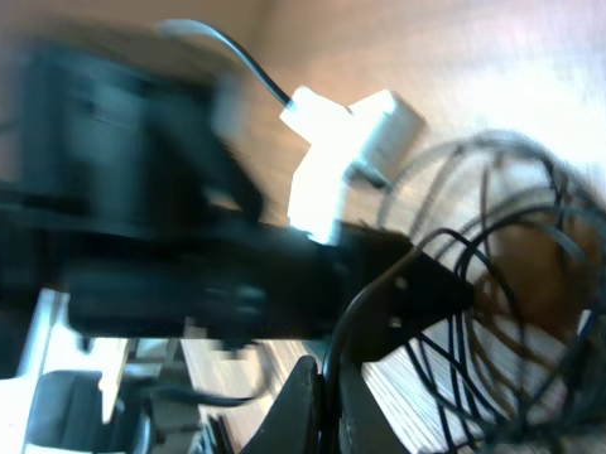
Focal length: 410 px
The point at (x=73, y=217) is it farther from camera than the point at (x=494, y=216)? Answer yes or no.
No.
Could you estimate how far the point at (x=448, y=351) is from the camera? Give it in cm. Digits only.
24.4
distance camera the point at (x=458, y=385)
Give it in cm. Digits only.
23.3
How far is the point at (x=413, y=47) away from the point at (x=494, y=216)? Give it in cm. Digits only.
17.5
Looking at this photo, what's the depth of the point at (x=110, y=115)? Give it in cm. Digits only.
12.9
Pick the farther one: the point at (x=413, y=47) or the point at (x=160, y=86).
point at (x=413, y=47)
